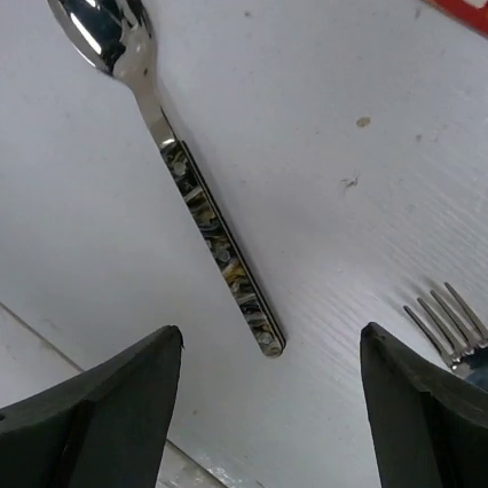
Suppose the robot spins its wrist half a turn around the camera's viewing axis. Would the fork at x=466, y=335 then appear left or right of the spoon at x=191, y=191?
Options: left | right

left

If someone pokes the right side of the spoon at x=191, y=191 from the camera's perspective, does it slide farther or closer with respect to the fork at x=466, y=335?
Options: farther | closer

farther

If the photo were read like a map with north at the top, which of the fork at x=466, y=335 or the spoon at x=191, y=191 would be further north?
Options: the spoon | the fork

the spoon

